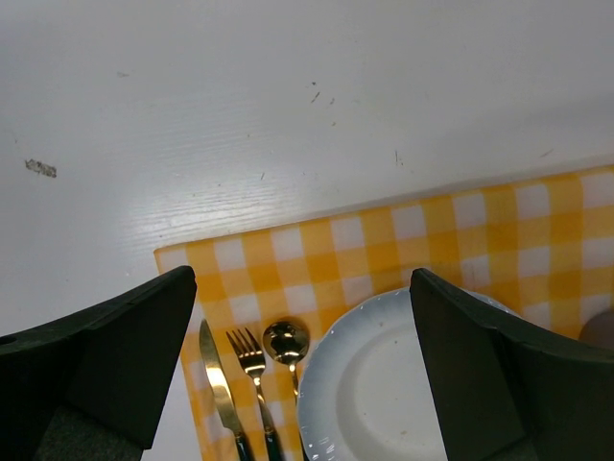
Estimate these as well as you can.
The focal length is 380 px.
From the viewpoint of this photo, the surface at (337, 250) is 12.3in away.
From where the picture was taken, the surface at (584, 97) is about 11.9in away.
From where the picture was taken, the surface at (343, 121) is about 12.5in away.
